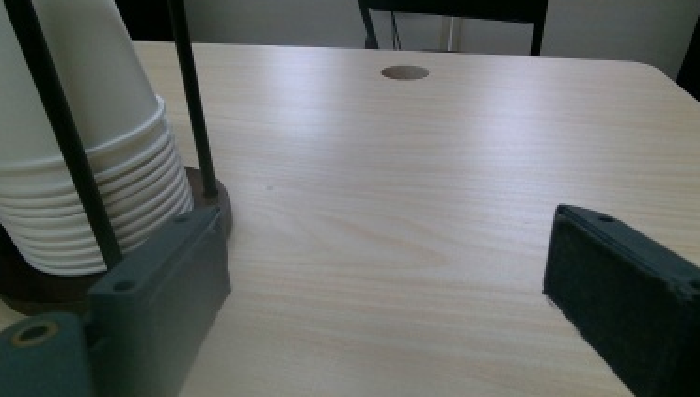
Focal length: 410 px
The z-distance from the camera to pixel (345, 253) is 19.5 cm.
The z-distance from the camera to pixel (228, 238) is 20.6 cm.
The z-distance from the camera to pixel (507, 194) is 23.2 cm.
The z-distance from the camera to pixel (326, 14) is 151.1 cm.
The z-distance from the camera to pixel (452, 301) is 16.8 cm.
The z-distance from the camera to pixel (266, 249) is 19.9 cm.
